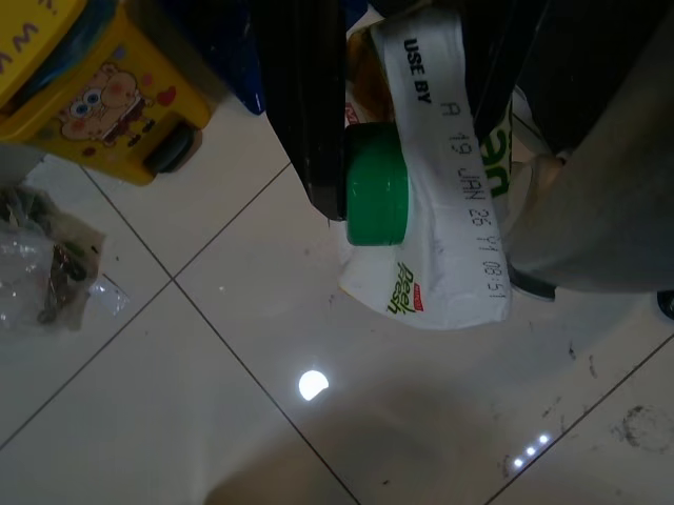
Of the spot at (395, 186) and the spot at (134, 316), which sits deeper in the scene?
The spot at (134, 316).
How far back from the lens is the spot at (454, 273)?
86 mm.
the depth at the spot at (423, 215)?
82 mm.
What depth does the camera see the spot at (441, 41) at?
67 mm.
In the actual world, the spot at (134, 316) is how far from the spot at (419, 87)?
731 mm.
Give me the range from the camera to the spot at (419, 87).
70 mm.
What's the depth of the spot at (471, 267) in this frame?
84 mm.
